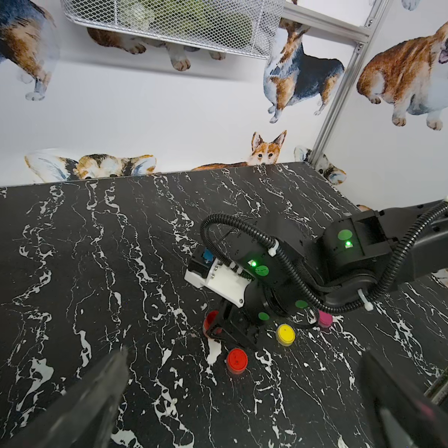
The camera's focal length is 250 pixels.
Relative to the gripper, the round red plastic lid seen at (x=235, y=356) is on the left.
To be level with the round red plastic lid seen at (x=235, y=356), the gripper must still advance twenty-one centimetres.
